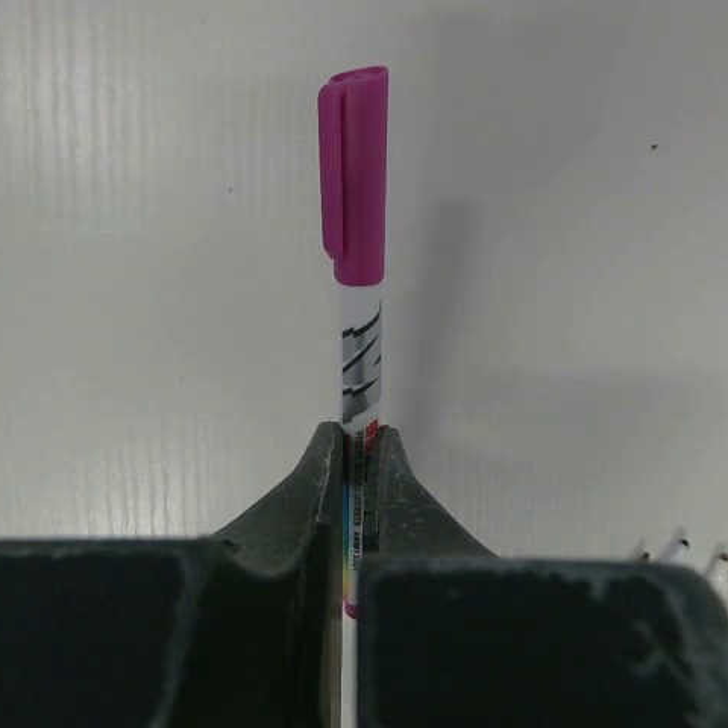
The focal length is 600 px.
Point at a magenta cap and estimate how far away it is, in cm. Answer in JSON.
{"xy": [352, 99], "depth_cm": 10.6}
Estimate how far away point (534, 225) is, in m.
0.188
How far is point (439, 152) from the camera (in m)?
0.181
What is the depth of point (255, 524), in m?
0.086
